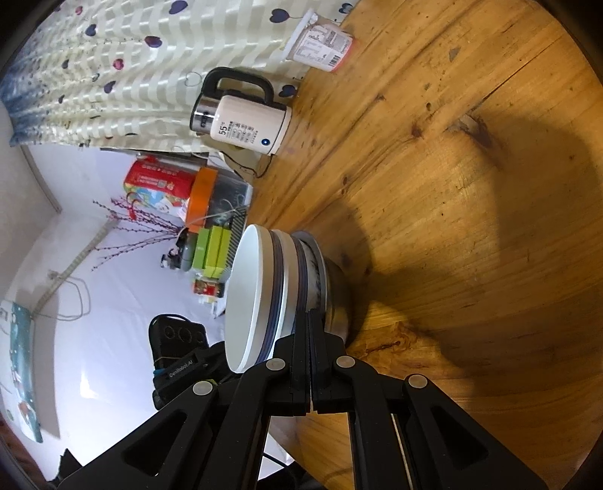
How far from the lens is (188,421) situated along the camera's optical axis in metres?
0.047

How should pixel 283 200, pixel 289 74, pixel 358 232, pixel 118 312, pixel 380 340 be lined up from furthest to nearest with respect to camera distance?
pixel 118 312
pixel 289 74
pixel 283 200
pixel 358 232
pixel 380 340

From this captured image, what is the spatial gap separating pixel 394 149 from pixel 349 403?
16.4 centimetres

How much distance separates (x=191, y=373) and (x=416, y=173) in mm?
256

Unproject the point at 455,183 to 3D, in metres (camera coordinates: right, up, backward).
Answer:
(0.083, 0.039, -0.101)

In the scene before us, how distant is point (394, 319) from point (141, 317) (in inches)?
56.86

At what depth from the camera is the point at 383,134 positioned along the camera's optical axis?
0.164 metres

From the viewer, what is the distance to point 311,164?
0.302 m

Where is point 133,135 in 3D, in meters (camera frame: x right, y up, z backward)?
(-0.580, 0.416, -0.563)

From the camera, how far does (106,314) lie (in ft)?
3.300

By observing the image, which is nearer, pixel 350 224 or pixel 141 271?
pixel 350 224

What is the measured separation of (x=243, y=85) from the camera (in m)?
0.457

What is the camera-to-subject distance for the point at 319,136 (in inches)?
11.58

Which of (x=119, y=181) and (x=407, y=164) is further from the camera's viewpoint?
(x=119, y=181)

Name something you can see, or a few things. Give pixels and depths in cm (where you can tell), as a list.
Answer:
- metal dish [337,300]
- black handle [244,76]: 40.0 cm
- labelled plastic cup [323,45]

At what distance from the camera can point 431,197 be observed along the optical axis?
0.379 feet

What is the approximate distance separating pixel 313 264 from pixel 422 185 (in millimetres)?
85

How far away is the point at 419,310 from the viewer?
0.111m
